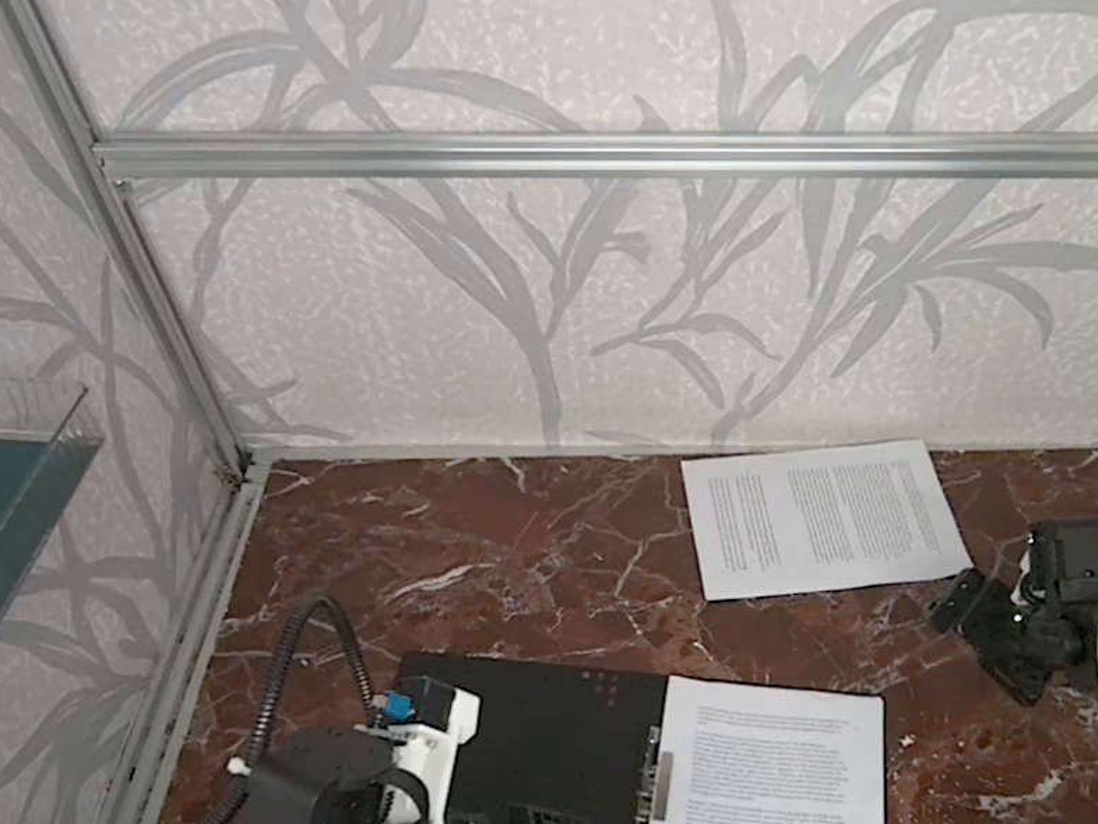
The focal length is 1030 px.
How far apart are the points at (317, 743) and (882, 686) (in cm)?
63.4
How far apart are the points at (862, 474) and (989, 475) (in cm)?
15.2
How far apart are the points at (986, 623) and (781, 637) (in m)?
0.224
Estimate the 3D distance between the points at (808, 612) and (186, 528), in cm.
71.8
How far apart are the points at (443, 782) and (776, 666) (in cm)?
49.0
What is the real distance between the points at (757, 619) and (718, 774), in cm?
19.1
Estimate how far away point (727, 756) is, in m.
0.981
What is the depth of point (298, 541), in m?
1.166
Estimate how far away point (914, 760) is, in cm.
98.6
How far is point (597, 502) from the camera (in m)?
1.198
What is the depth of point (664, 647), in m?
1.068
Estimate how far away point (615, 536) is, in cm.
115.9
